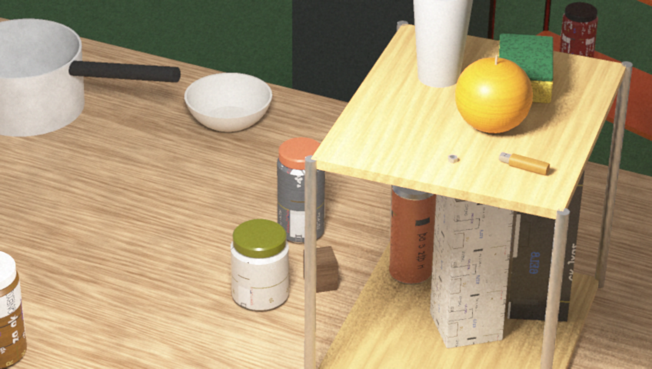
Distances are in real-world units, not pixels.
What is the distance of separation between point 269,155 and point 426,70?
511 mm

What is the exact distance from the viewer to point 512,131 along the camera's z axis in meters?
1.81

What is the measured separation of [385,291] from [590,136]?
15.25 inches

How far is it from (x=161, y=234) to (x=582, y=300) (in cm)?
54.3

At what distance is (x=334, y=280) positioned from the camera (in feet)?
6.85

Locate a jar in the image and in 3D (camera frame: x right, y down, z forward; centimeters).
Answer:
(260, 264), at (-7.8, 9.5, 201.5)

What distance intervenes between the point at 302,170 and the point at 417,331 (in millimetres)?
255

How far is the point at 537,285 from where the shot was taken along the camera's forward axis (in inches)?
78.90

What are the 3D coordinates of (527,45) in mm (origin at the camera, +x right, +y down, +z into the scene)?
(224, -155, 1897)

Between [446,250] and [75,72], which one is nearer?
[446,250]

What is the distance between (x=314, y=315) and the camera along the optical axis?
1.88m

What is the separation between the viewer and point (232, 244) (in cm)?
204.4

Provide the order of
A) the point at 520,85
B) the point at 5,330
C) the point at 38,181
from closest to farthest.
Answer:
the point at 520,85
the point at 5,330
the point at 38,181

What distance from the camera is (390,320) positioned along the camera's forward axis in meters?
2.03

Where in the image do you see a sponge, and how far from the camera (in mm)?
(531, 61), 1869 mm

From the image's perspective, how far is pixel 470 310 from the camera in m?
1.97

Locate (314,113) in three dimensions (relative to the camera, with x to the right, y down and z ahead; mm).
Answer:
(-17, -102, 2437)

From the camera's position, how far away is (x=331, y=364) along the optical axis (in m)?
1.96

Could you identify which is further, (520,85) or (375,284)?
(375,284)
